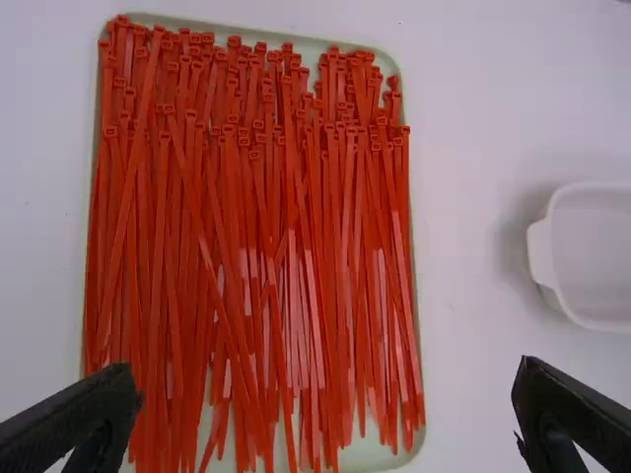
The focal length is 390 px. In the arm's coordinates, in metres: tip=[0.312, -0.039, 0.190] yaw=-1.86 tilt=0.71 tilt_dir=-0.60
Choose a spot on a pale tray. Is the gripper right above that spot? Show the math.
Pale tray: at (410, 445)
Where the gripper would land: (255, 343)
Error right in the image: about 0.133 m
Error up in the image: about -0.088 m
Image right, in the arm's axes = (cos(yaw), sin(yaw)) = (cos(-1.86), sin(-1.86)) = (-0.285, -0.958)
Image up, in the arm's axes = (-sin(yaw), cos(yaw)) = (0.958, -0.285)
Move = error right * image right + error up * image up = 0.133 * (-0.285, -0.958) + (-0.088) * (0.958, -0.285) = (-0.122, -0.102) m
Goal = tip + move = (0.312, -0.039) + (-0.122, -0.102) = (0.190, -0.141) m
Length of the move = sqrt((-0.122)^2 + (-0.102)^2) = 0.159 m
Lined up (within 0.02 m)? 0.159 >= 0.02, so no
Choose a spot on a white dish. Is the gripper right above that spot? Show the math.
White dish: at (590, 255)
Where the gripper would land: (255, 343)
Error right in the image: about 0.351 m
Error up in the image: about 0.083 m
Image right, in the arm's axes = (cos(yaw), sin(yaw)) = (cos(-1.86), sin(-1.86)) = (-0.285, -0.958)
Image up, in the arm's axes = (-sin(yaw), cos(yaw)) = (0.958, -0.285)
Move = error right * image right + error up * image up = 0.351 * (-0.285, -0.958) + 0.083 * (0.958, -0.285) = (-0.021, -0.360) m
Goal = tip + move = (0.312, -0.039) + (-0.021, -0.360) = (0.291, -0.399) m
Length of the move = sqrt((-0.021)^2 + (-0.360)^2) = 0.361 m
Lined up (within 0.02 m)? 0.361 >= 0.02, so no
